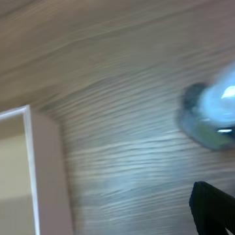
Q1. Project the fingertip-to-small dark bottle at (226, 111) vector onto the approach axis: how long is it?
[A] 21.4 cm [B] 7.6 cm [C] 12.8 cm
A1. A

Q2. quick check: the small dark bottle at (226, 111) left or right of the tool tip
[A] right [B] left
A2. A

